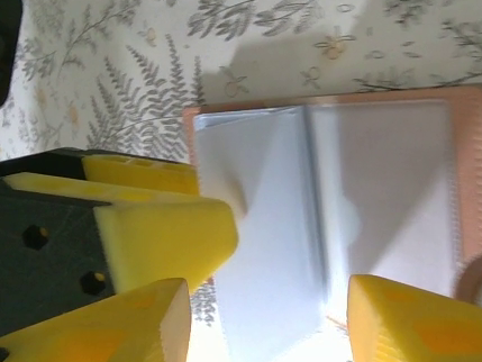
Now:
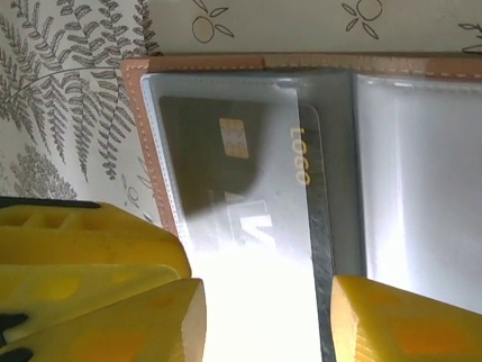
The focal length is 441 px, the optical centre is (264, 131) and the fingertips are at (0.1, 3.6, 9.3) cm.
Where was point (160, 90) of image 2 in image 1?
[205, 124]
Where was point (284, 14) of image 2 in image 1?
[274, 78]
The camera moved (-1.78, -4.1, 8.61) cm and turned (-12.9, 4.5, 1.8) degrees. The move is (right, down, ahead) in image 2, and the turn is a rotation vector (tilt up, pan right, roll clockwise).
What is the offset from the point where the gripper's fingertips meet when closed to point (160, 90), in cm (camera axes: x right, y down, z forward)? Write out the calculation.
Match in image 1: (205, 124)
Lens distortion: small
With the camera's turn undone = (205, 124) rotated by (12.9, -4.5, -1.8) degrees = (165, 24)
Parallax in y = 24 - 90 = -66 px
Pixels from centre = 24 - 131 = -107 px
Depth = (focal length × move down - pixels from centre × move ahead) / parallax = (441 × (-4.1) - (-107) × 8.61) / (-66) = (-1808.1 - (-921.27)) / (-66) = -886.83 / (-66) = 13.4 cm
Right of the camera = (x - centre x) × depth / focal length = (160 - 264) × 13.4 / 441 = -3.2 cm
Down from the camera = (y - centre y) × depth / focal length = (90 - 131) × 13.4 / 441 = -1.2 cm
Offset = (right, down, depth) - fingertips = (-3.2, -1.2, 13.4) - (0.1, 3.6, 9.3) = (-3.3, -4.8, 4.1) cm
Between the fingers? no
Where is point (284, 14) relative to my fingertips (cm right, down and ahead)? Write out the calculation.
Match in image 1: (274, 78)
Lens distortion: small
With the camera's turn undone = (274, 78) rotated by (12.9, -4.5, -1.8) degrees = (235, -27)
Parallax in x = 235 - 284 = -49 px
Pixels from centre = 235 - 264 = -29 px
Depth = (focal length × move right - pixels from centre × move ahead) / parallax = (441 × (-1.78) - (-29) × 8.61) / (-49) = (-784.98 - (-249.69)) / (-49) = -535.29 / (-49) = 10.9 cm
Right of the camera = (x - centre x) × depth / focal length = (284 - 264) × 10.9 / 441 = 0.5 cm
Down from the camera = (y - centre y) × depth / focal length = (14 - 131) × 10.9 / 441 = -2.9 cm
Offset = (right, down, depth) - fingertips = (0.5, -2.9, 10.9) - (0.1, 3.6, 9.3) = (0.4, -6.5, 1.6) cm
Between the fingers? no
